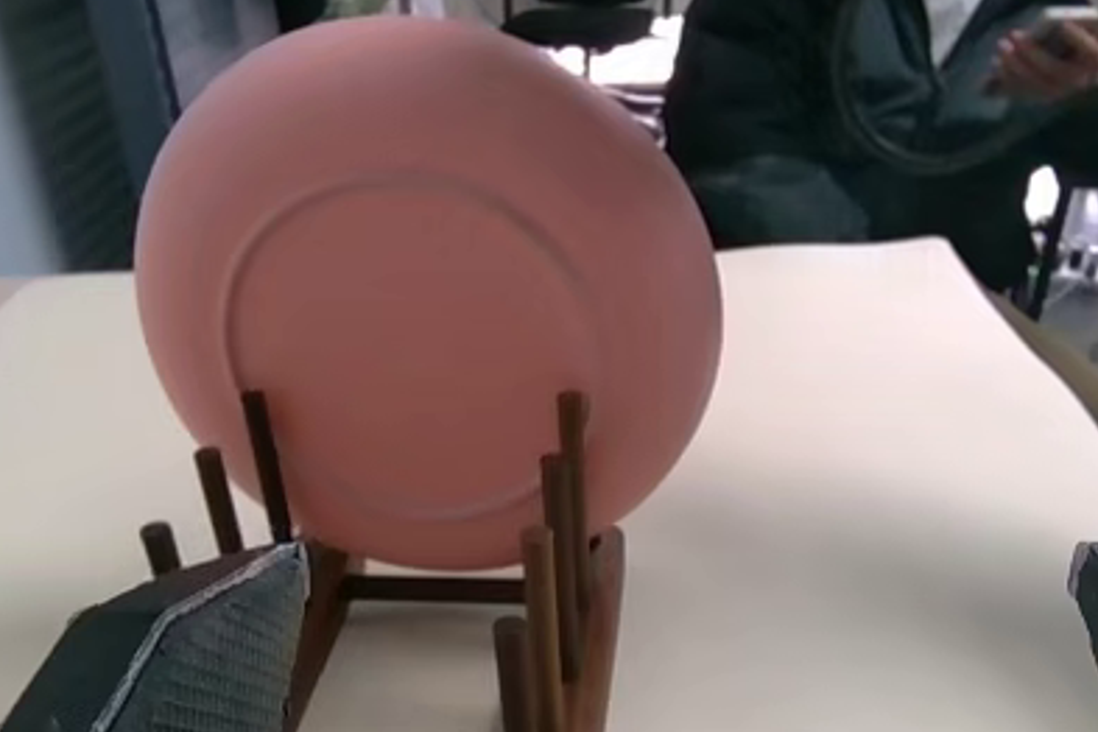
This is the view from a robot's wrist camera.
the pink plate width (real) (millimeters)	182
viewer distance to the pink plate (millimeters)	318
